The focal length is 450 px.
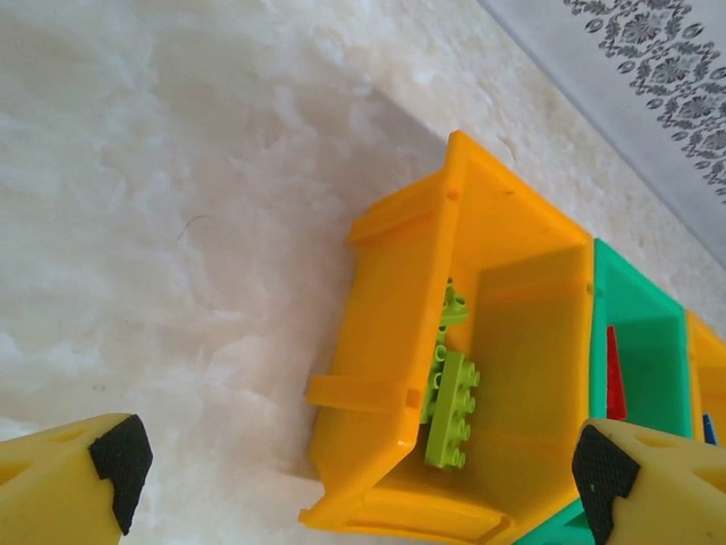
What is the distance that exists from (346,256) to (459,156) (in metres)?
0.085

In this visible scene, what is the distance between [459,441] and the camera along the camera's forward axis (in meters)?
0.255

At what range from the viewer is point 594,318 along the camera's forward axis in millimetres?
243

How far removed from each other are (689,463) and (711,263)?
68.1 centimetres

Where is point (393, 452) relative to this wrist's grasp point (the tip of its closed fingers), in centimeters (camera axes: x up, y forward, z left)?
(-2.8, 6.3, -1.2)

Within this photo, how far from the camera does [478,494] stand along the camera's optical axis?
0.242 m

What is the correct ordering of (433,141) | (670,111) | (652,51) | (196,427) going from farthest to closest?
(670,111) > (652,51) > (433,141) > (196,427)

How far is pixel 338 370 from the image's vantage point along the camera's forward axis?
0.737 feet

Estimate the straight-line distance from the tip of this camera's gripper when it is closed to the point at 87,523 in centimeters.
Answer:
5.1

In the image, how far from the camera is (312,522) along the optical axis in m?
0.180

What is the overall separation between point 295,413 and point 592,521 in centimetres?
15.3

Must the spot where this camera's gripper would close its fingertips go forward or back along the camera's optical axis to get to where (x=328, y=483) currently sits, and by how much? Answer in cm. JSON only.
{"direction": "forward", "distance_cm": 9.2}

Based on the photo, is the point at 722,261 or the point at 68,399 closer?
the point at 68,399

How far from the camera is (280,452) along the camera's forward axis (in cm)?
21.0

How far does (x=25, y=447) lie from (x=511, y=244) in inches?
9.85

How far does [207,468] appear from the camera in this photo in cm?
19.1

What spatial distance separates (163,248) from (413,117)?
7.58 inches

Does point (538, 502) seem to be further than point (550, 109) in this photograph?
No

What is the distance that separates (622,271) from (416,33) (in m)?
0.220

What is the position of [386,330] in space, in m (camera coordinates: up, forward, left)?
(-0.024, 0.197, -0.014)

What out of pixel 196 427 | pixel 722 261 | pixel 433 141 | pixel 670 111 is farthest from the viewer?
pixel 722 261

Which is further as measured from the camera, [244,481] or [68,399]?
[244,481]

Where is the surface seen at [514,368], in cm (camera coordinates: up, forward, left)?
(-5.3, 25.6, -9.1)

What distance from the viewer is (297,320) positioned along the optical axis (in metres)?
0.228

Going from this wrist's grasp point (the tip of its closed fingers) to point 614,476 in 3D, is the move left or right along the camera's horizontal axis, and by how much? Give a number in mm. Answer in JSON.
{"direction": "right", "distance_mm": 47}

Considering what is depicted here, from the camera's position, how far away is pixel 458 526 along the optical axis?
21.3 centimetres

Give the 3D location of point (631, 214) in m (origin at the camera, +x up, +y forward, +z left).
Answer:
(0.068, 0.481, -0.300)
